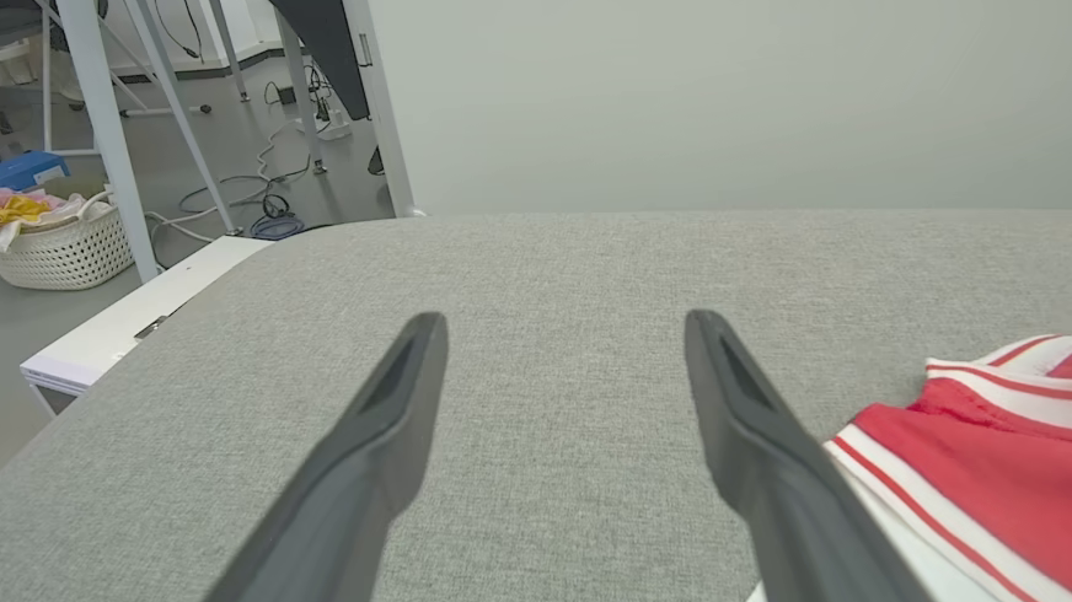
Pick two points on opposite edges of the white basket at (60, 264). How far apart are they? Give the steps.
Actual span ~ 12.8 cm
Edge pixels: (49, 228), (68, 289)
Span in the image = sqrt((68 - 49)**2 + (289 - 228)**2) = 64 px
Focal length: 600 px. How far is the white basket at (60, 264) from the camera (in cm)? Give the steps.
Depth = focal length * actual span / span in the image = 600 * 12.8 / 64 = 120.0 cm
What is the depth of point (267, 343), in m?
0.35
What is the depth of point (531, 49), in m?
0.63
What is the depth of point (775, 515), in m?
0.07
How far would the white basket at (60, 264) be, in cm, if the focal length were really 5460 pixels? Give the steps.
Depth = focal length * actual span / span in the image = 5460 * 12.8 / 64 = 1092.0 cm
